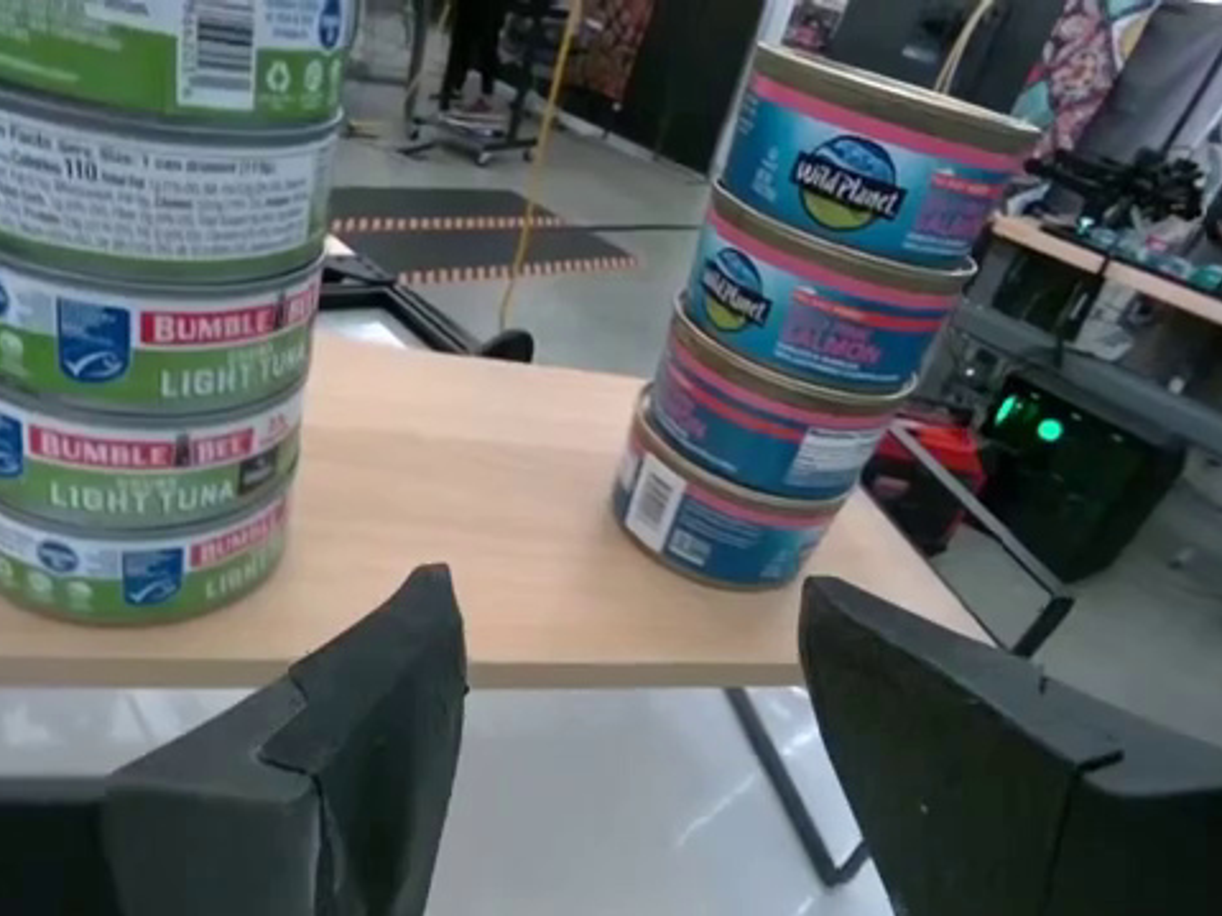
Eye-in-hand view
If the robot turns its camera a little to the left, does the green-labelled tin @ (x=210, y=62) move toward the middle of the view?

Yes

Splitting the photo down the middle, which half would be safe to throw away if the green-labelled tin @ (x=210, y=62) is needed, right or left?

Right

